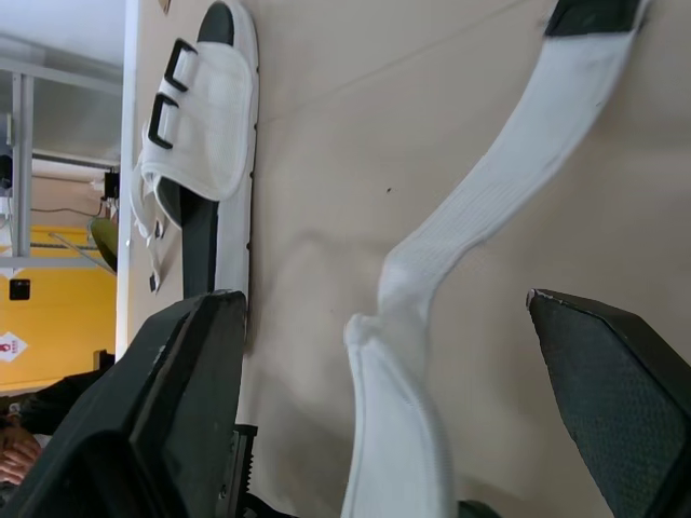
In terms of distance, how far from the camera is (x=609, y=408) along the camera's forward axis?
7.1 centimetres

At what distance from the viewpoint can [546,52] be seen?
125 mm

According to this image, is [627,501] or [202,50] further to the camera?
[202,50]

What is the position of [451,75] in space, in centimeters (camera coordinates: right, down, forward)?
(4.0, -7.2, 16.4)

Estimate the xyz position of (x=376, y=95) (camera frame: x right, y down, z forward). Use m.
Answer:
(0.013, -0.079, 0.203)

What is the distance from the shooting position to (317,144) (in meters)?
0.24

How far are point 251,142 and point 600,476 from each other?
0.27 m

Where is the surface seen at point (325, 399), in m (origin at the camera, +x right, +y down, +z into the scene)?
(-0.013, 0.074, 0.220)

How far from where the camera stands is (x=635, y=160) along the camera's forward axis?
10.9cm

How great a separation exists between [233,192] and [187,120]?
0.05m

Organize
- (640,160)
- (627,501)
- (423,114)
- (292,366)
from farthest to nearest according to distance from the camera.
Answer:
(292,366) → (423,114) → (640,160) → (627,501)

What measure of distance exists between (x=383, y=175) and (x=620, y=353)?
0.465ft

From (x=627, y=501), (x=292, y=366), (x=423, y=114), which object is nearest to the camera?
(x=627, y=501)

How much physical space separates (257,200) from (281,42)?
0.345ft

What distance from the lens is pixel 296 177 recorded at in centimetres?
25.9

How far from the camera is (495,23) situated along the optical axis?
14.9 centimetres

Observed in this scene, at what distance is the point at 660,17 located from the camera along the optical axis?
109 millimetres

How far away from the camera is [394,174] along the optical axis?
18.9 centimetres

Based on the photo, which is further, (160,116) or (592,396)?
(160,116)

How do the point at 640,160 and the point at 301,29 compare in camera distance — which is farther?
the point at 301,29

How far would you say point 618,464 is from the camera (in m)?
0.07

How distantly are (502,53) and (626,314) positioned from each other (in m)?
0.11

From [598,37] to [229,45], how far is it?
24.8cm
